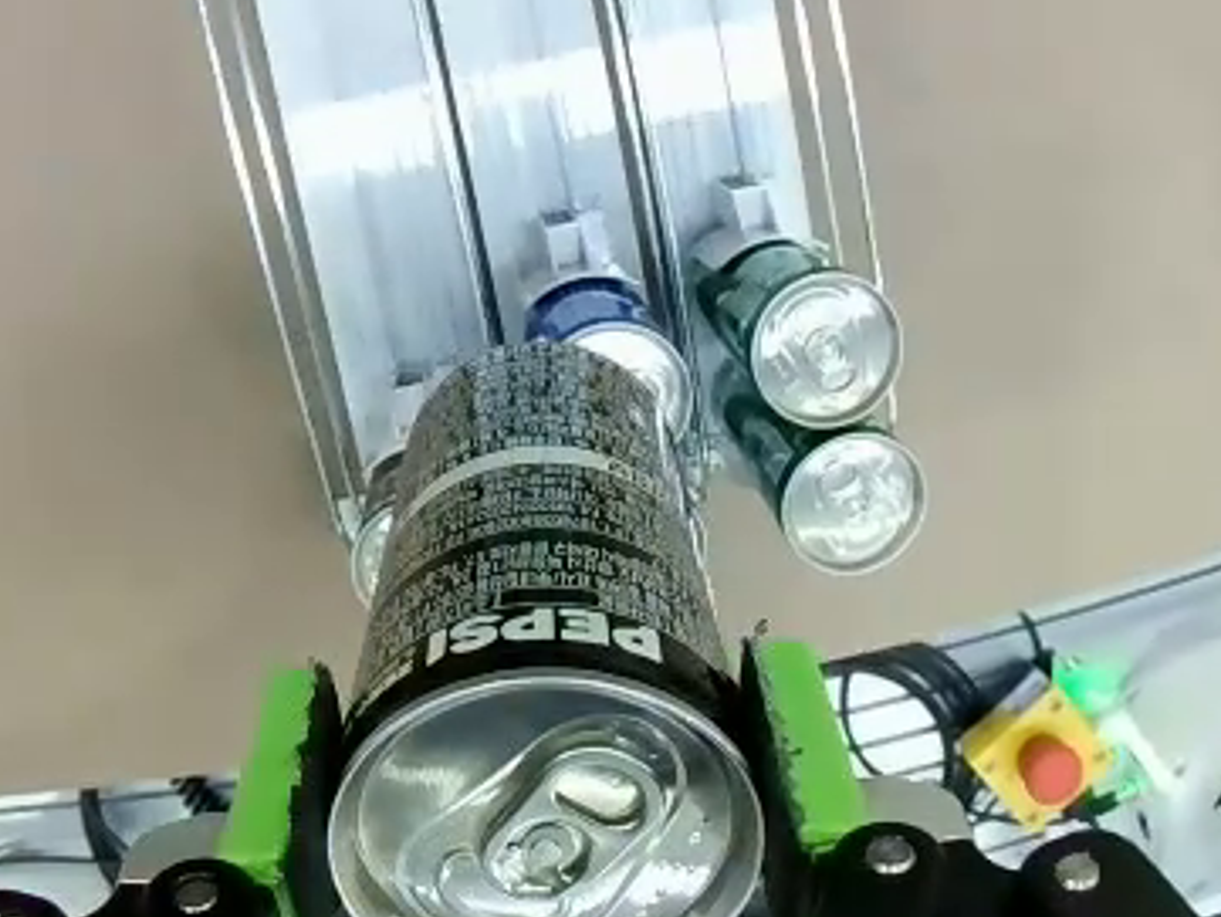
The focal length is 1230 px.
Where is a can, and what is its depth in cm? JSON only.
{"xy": [813, 336], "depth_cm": 38.7}
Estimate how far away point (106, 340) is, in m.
0.540
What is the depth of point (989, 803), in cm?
73.9
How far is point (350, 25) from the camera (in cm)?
49.5
